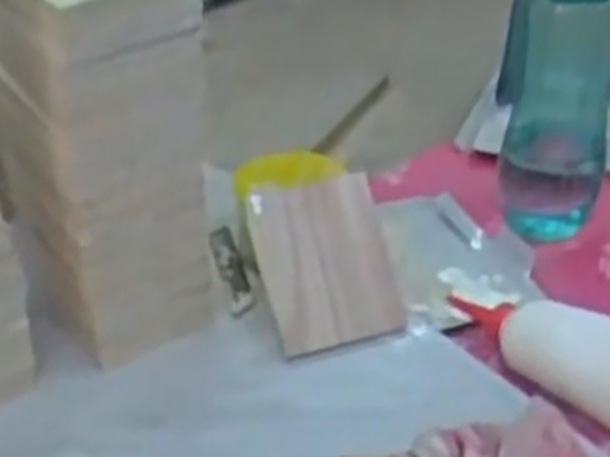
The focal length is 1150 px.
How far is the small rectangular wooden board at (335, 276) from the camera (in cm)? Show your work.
Opposite edges: (304, 184), (346, 345)
True span ~ 11.2 cm
Span in the image = sqrt((346 - 304)**2 + (345 - 184)**2) = 166 px
Distance = focal length * true span / span in the image = 1150 * 11.2 / 166 = 77.6 cm
